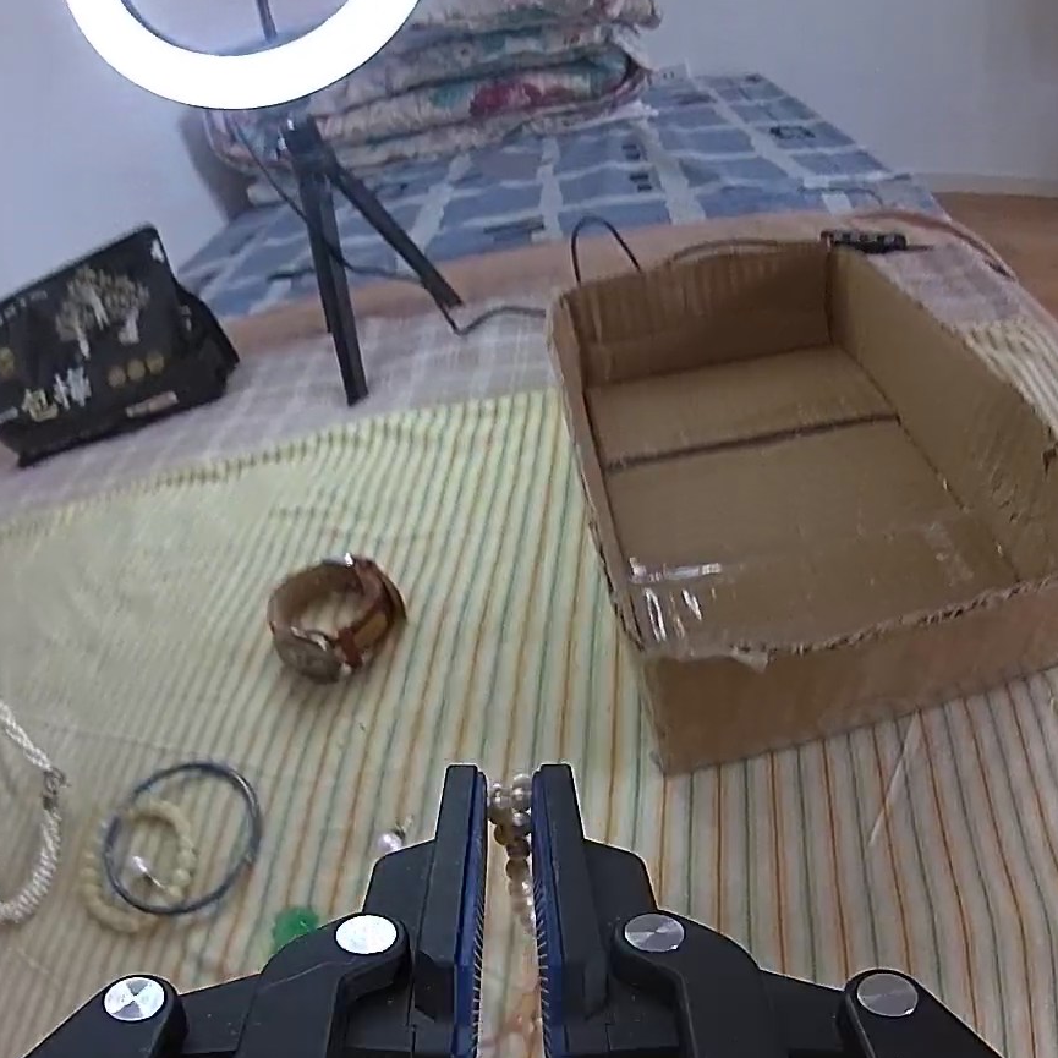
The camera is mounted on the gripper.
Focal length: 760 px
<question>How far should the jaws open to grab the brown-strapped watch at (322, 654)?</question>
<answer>5.7 centimetres</answer>
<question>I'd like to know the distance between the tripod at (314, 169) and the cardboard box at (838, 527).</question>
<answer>39.8 centimetres</answer>
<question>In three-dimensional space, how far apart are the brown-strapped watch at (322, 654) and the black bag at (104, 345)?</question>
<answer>39.5 centimetres</answer>
